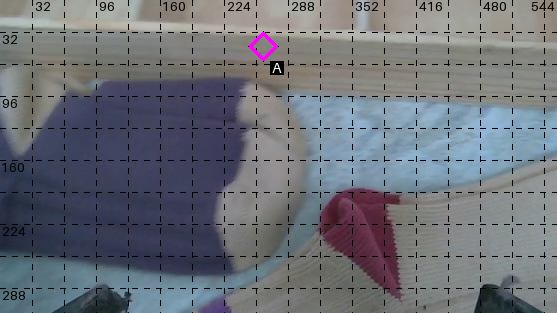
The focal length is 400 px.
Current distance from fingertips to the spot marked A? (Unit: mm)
Approx. 131 mm
